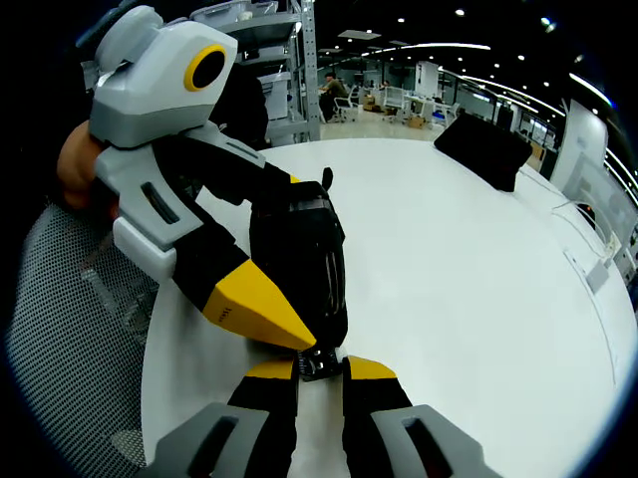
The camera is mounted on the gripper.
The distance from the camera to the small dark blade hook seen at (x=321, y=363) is 115 mm.
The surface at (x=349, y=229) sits 223 mm from the camera.
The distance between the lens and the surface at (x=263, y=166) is 144 mm.
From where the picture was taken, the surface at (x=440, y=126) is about 3272 mm away.
